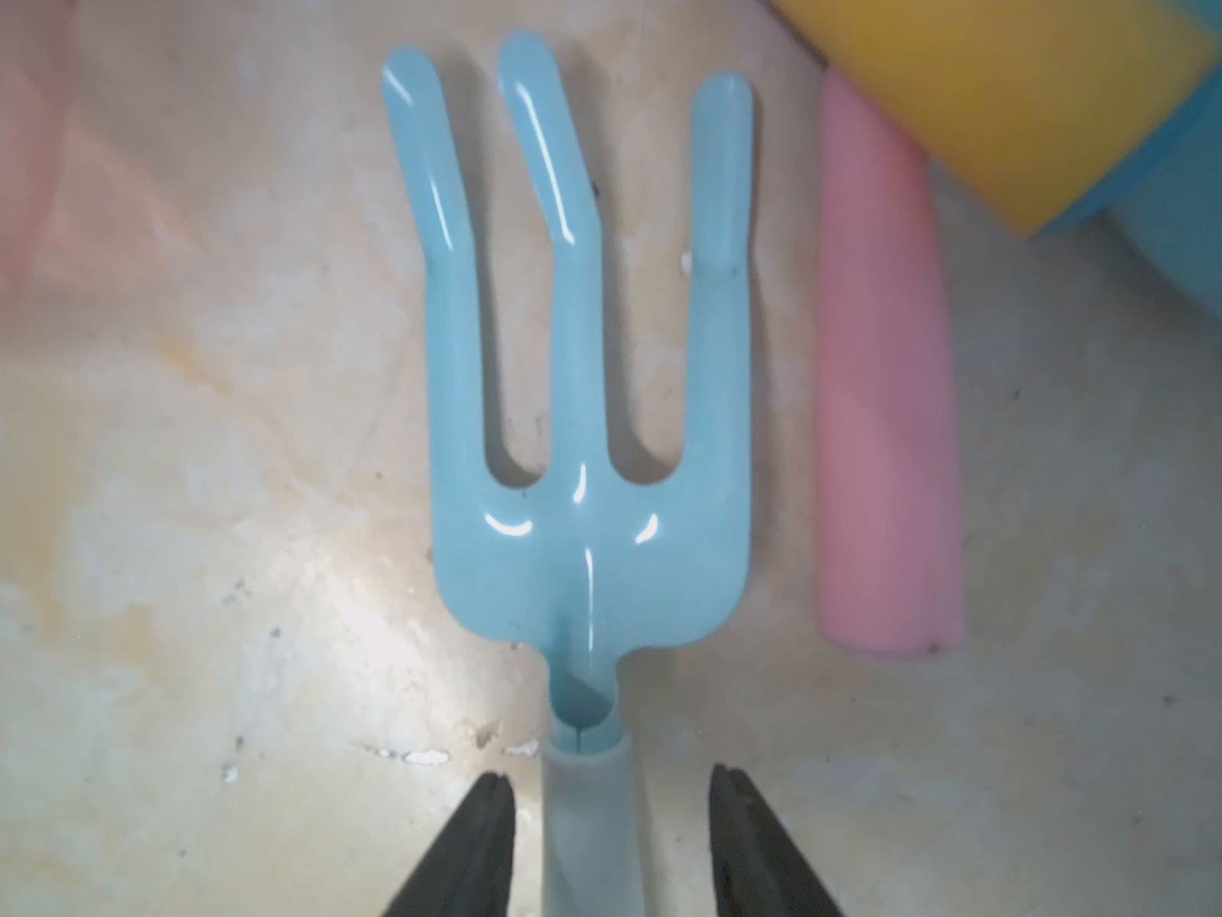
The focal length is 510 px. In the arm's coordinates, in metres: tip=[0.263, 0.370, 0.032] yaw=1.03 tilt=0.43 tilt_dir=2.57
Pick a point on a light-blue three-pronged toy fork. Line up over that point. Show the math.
Light-blue three-pronged toy fork: at (590, 565)
Going straight down, the gripper lands at: (616, 729)
Gap right in the image ≈ -0.005 m
Gap up in the image ≈ 0.035 m
Image right, in the arm's axes = (cos(yaw), sin(yaw)) = (cos(1.03), sin(1.03)) = (0.515, 0.857)
Image up, in the arm's axes = (-sin(yaw), cos(yaw)) = (-0.857, 0.515)
Move = gap right · image right + gap up · image up = -0.005 · (0.515, 0.857) + 0.035 · (-0.857, 0.515) = (-0.033, 0.014) m
New position = tip + move = (0.263, 0.370) + (-0.033, 0.014) = (0.230, 0.384) m
Length of the move = √((-0.033)² + 0.014²) = 0.036 m
Lined up before the move (within 0.02 m)? 0.036 ≥ 0.02, so no
